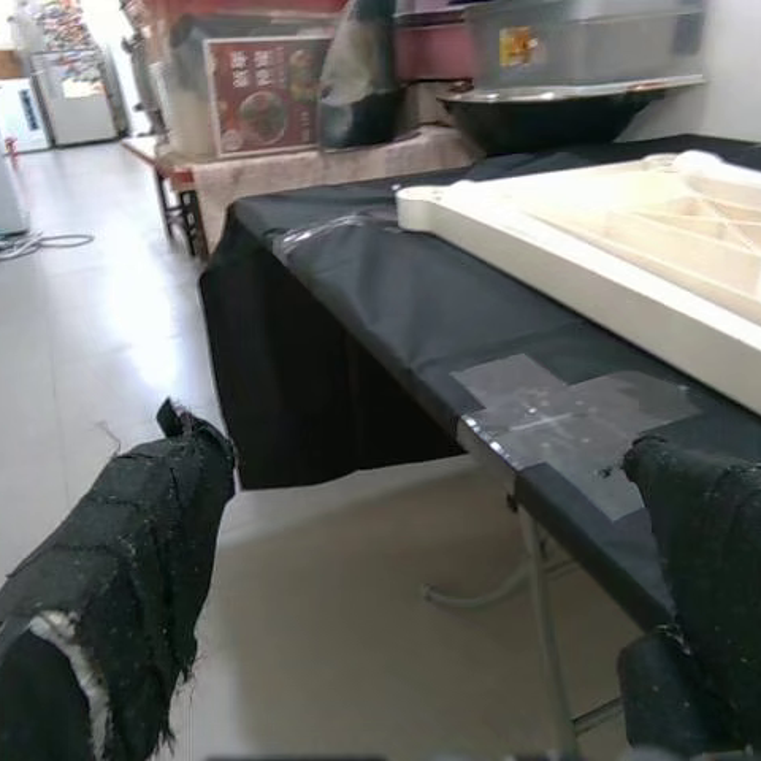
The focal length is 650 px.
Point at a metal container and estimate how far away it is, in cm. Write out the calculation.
Location: (535, 43)
Opposite edges: (474, 45), (700, 37)
Apparent size = sqrt((700 - 474)^2 + (45 - 37)^2) = 226 px
True size: about 38.1 cm
Depth = focal length * true size / apparent size = 650 * 38.1 / 226 = 109.6 cm
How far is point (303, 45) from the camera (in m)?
1.18
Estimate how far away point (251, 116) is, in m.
1.19
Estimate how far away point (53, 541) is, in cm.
6.9
